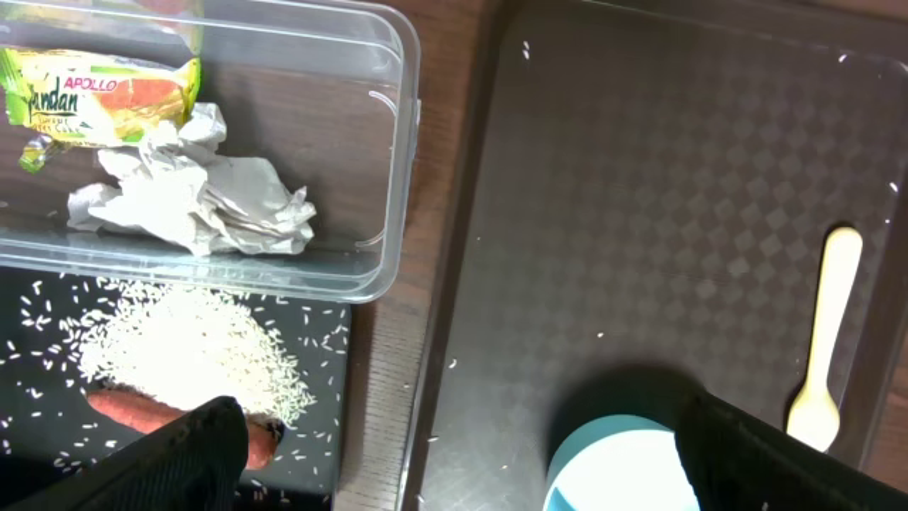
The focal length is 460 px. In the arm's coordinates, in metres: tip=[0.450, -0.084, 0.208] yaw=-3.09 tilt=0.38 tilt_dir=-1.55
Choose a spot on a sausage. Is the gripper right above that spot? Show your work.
Sausage: at (131, 409)
Where the gripper would land: (451, 282)
Error right in the image ≈ -0.217 m
Error up in the image ≈ -0.087 m
Image right, in the arm's axes = (cos(yaw), sin(yaw)) = (cos(-3.09), sin(-3.09)) = (-0.999, -0.052)
Image up, in the arm's axes = (-sin(yaw), cos(yaw)) = (0.052, -0.999)
Move = error right * image right + error up * image up = -0.217 * (-0.999, -0.052) + (-0.087) * (0.052, -0.999) = (0.212, 0.098) m
Goal = tip + move = (0.450, -0.084) + (0.212, 0.098) = (0.662, 0.014) m
Length of the move = sqrt(0.212^2 + 0.098^2) = 0.234 m
Lined up (within 0.02 m)? 0.234 >= 0.02, so no
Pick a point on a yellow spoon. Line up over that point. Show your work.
Yellow spoon: at (812, 416)
Where the gripper would land: (451, 282)
Error right in the image ≈ 0.243 m
Error up in the image ≈ -0.088 m
Image right, in the arm's axes = (cos(yaw), sin(yaw)) = (cos(-3.09), sin(-3.09)) = (-0.999, -0.052)
Image up, in the arm's axes = (-sin(yaw), cos(yaw)) = (0.052, -0.999)
Move = error right * image right + error up * image up = 0.243 * (-0.999, -0.052) + (-0.088) * (0.052, -0.999) = (-0.247, 0.075) m
Goal = tip + move = (0.450, -0.084) + (-0.247, 0.075) = (0.203, -0.009) m
Length of the move = sqrt((-0.247)^2 + 0.075^2) = 0.258 m
Lined up before the move (within 0.02 m)? 0.258 >= 0.02, so no
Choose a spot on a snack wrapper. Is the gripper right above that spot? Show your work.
Snack wrapper: at (90, 98)
Where the gripper would land: (451, 282)
Error right in the image ≈ -0.220 m
Error up in the image ≈ 0.115 m
Image right, in the arm's axes = (cos(yaw), sin(yaw)) = (cos(-3.09), sin(-3.09)) = (-0.999, -0.052)
Image up, in the arm's axes = (-sin(yaw), cos(yaw)) = (0.052, -0.999)
Move = error right * image right + error up * image up = -0.220 * (-0.999, -0.052) + 0.115 * (0.052, -0.999) = (0.226, -0.103) m
Goal = tip + move = (0.450, -0.084) + (0.226, -0.103) = (0.676, -0.187) m
Length of the move = sqrt(0.226^2 + (-0.103)^2) = 0.248 m
Lined up (within 0.02 m)? 0.248 >= 0.02, so no
